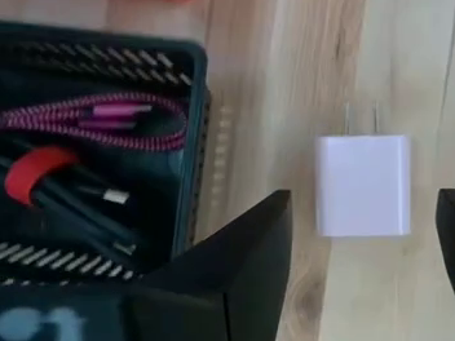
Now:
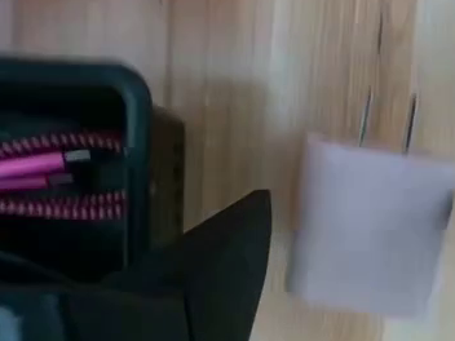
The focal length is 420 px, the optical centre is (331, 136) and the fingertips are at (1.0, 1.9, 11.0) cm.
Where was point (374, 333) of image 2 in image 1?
[326, 252]
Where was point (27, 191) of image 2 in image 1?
[107, 130]
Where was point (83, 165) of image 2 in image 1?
[146, 116]
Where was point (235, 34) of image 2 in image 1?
[247, 43]
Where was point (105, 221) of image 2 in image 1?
[163, 152]
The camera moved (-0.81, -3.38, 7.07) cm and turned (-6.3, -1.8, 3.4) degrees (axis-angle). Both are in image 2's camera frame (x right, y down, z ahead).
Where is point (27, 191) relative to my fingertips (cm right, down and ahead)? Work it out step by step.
Match in image 1: (107, 130)
Lens distortion: small
With the camera's turn undone = (107, 130) rotated by (6.3, 1.8, -3.4) degrees = (121, 97)
Parallax in x = 121 − 27 = 94 px
Pixels from centre = 121 − 331 = -210 px
Depth = (focal length × move right − pixels from centre × move ahead) ÷ parallax = (420 × (-0.81) − (-210) × 7.07) ÷ 94 = (-340.2 − (-1484.7)) ÷ 94 = 1144.5 ÷ 94 = 12.2 cm
Right of the camera = (x − centre x) × depth ÷ focal length = (27 − 331) × 12.2 ÷ 420 = -8.8 cm
Down from the camera = (y − centre y) × depth ÷ focal length = (191 − 136) × 12.2 ÷ 420 = 1.6 cm
From the fingertips = (right, down, depth) − fingertips = (-8.8, 1.6, 12.2) − (1.0, 1.9, 11.0) = (-9.8, -0.3, 1.2) cm
Would closing now pinch that exact spot? no
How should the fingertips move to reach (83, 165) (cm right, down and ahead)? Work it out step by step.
Match in image 1: (146, 116)
Lens distortion: small
With the camera's turn undone = (146, 116) rotated by (6.3, 1.8, -3.4) degrees = (158, 81)
Parallax in y = 81 − 165 = -84 px
Pixels from centre = 81 − 136 = -55 px
Depth = (focal length × move down − pixels from centre × move ahead) ÷ parallax = (420 × (-3.38) − (-55) × 7.07) ÷ (-84) = (-1419.6 − (-388.85)) ÷ (-84) = -1030.75 ÷ (-84) = 12.3 cm
Right of the camera = (x − centre x) × depth ÷ focal length = (83 − 331) × 12.3 ÷ 420 = -7.3 cm
Down from the camera = (y − centre y) × depth ÷ focal length = (165 − 136) × 12.3 ÷ 420 = 0.8 cm
From the fingertips = (right, down, depth) − fingertips = (-7.3, 0.8, 12.3) − (1.0, 1.9, 11.0) = (-8.3, -1.1, 1.3) cm
Would closing now pinch that exact spot? no
